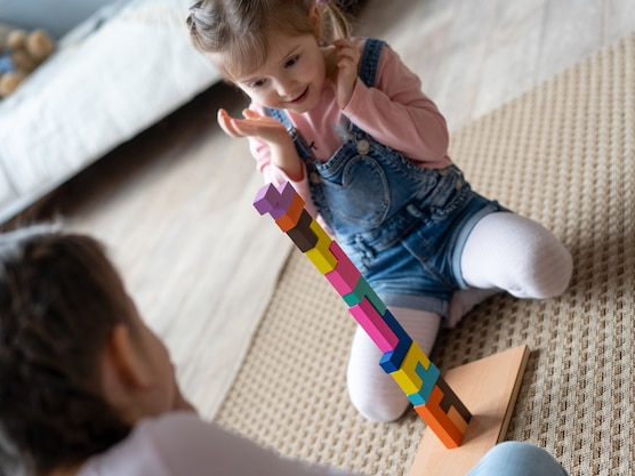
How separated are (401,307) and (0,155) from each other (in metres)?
1.53

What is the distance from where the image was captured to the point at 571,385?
0.95m

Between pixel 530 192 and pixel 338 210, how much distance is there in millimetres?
360

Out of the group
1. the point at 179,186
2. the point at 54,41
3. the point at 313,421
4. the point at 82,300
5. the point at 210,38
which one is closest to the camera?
the point at 82,300

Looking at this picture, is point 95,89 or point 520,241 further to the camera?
point 95,89

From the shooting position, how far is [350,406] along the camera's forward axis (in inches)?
46.0

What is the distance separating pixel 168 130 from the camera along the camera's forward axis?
2401mm

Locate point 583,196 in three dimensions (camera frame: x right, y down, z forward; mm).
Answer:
(404, -63, 1197)

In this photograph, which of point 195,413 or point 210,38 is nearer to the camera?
point 195,413

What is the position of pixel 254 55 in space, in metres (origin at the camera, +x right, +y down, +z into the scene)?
(-0.08, -0.22, 0.95)

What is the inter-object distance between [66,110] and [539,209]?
1439mm

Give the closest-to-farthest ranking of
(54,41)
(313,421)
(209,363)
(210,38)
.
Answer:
(210,38), (313,421), (209,363), (54,41)

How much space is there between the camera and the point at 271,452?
594 mm

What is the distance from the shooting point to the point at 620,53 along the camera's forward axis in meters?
1.40

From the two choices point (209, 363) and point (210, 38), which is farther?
point (209, 363)

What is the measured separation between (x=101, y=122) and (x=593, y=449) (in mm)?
1671

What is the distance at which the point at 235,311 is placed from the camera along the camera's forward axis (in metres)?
1.55

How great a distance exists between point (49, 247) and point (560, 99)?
1.09 metres

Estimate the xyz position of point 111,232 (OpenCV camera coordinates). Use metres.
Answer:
(-0.55, -0.02, 2.10)

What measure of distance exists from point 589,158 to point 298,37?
1.79 feet

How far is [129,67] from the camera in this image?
2126 mm

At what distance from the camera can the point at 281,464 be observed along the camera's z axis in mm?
587

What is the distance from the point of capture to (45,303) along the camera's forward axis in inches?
21.5
